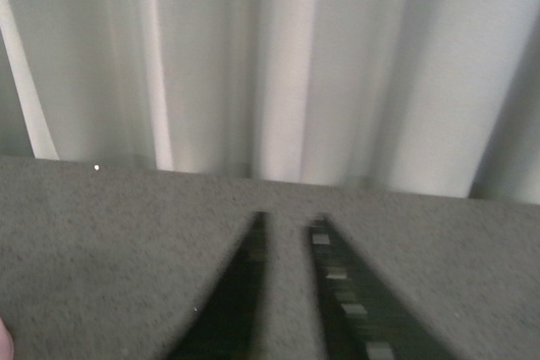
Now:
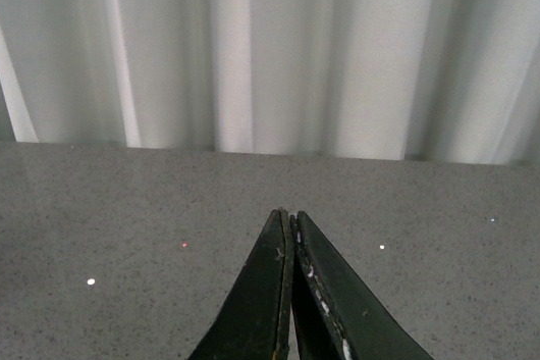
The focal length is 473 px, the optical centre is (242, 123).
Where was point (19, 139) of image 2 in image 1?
[38, 155]
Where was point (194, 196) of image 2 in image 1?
[236, 237]
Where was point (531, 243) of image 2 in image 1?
out of view
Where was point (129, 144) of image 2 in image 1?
[160, 166]
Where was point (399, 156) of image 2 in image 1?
[464, 193]
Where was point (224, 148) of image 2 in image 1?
[267, 175]
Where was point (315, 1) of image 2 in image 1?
[383, 19]
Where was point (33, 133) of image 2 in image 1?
[53, 149]
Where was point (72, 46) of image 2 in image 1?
[99, 57]
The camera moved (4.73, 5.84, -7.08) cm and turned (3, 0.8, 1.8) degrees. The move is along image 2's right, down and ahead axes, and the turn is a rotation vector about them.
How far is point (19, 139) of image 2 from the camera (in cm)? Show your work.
Same point in image 1: (38, 155)
Lens distortion: small
Corrected for the turn = (38, 155) rotated by (-3, -0.8, -1.8) degrees = (31, 187)
Parallax in y = 187 − 139 = 48 px
Pixels from centre = 187 − 123 = 64 px
Depth = (focal length × move down − pixels from centre × move ahead) ÷ parallax = (473 × 5.84 − 64 × (-7.08)) ÷ 48 = (2762.32 − (-453.12)) ÷ 48 = 3215.44 ÷ 48 = 67.0 cm
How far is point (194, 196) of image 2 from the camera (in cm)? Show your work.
Same point in image 1: (236, 237)
Lens distortion: small
Corrected for the turn = (236, 237) rotated by (-3, -0.8, -1.8) degrees = (233, 264)
Parallax in y = 264 − 196 = 68 px
Pixels from centre = 264 − 123 = 141 px
Depth = (focal length × move down − pixels from centre × move ahead) ÷ parallax = (473 × 5.84 − 141 × (-7.08)) ÷ 68 = (2762.32 − (-998.28)) ÷ 68 = 3760.6 ÷ 68 = 55.3 cm
